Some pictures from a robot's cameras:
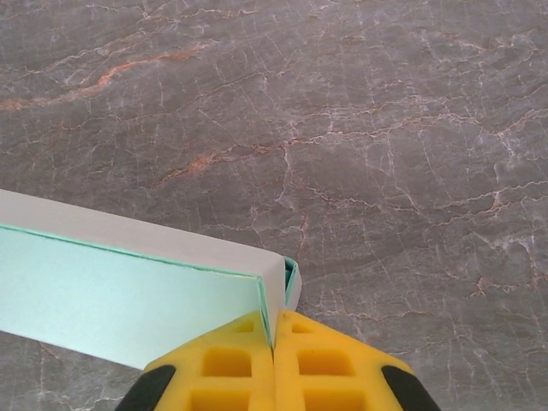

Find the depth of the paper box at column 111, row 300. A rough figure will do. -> Relative to the camera, the paper box at column 111, row 300 sits at a depth of 94 mm.
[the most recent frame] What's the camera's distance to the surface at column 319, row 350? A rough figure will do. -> Looking through the camera, the surface at column 319, row 350 is about 71 mm away.
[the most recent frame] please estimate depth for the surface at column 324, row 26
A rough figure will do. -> The surface at column 324, row 26 has a depth from the camera of 265 mm.
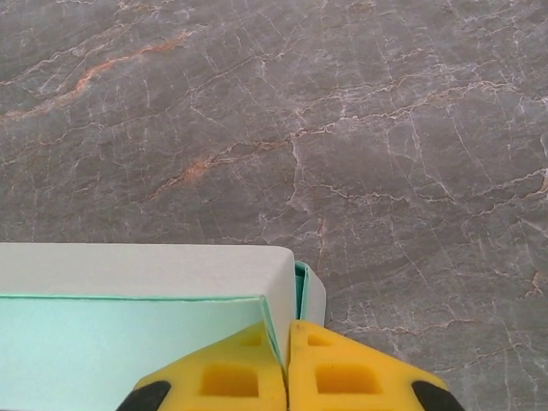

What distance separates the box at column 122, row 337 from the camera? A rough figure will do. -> Looking through the camera, the box at column 122, row 337 is about 95 mm away.
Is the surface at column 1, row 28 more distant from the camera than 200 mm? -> Yep.
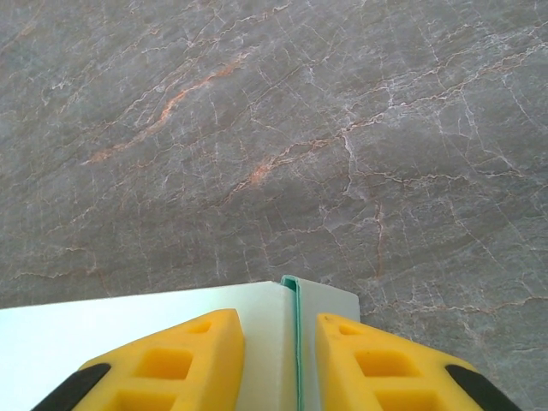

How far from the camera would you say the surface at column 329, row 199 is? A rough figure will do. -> From the lens, the surface at column 329, row 199 is about 206 mm away.
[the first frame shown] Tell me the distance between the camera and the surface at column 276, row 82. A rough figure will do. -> The camera's distance to the surface at column 276, row 82 comes out to 251 mm.
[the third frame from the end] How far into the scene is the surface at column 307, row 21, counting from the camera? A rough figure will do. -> The range from the camera to the surface at column 307, row 21 is 268 mm.
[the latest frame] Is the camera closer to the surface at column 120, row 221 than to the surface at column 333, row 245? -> Nope.
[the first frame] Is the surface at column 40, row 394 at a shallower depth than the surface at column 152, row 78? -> Yep.
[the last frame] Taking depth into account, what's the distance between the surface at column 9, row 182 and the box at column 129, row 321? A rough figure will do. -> As the crow flies, the surface at column 9, row 182 to the box at column 129, row 321 is 330 mm.
